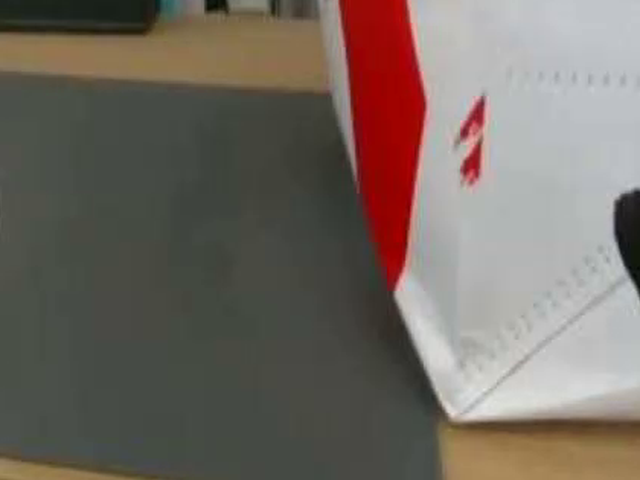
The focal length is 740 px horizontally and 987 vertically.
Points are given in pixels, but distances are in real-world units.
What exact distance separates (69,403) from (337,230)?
16.0 centimetres

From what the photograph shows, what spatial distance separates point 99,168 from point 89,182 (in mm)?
19

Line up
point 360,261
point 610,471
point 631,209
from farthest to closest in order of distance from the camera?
point 360,261 > point 610,471 > point 631,209

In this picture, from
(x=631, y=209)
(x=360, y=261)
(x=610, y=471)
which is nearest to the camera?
(x=631, y=209)

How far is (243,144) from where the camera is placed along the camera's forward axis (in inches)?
18.82

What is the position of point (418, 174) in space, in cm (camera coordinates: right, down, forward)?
(3.2, -1.7, 25.0)

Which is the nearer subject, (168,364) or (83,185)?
(168,364)

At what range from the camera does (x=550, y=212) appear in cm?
24.5

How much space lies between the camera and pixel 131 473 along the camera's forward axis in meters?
0.230

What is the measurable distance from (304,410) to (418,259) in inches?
2.17

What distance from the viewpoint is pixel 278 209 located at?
0.394 m

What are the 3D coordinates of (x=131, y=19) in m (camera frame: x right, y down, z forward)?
(-0.192, -0.169, 0.737)

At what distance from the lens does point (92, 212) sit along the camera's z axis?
0.381m

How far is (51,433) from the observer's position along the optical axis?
0.796ft

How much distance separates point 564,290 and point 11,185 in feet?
0.983

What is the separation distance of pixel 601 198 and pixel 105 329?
184 mm

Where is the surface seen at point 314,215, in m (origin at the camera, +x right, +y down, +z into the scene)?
(-0.004, -0.010, 0.392)

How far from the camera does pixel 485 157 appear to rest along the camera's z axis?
0.242 metres

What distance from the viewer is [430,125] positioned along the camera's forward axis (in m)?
0.244

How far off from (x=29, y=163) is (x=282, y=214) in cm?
16.2

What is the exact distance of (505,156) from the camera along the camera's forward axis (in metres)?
0.242

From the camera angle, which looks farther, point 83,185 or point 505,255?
point 83,185
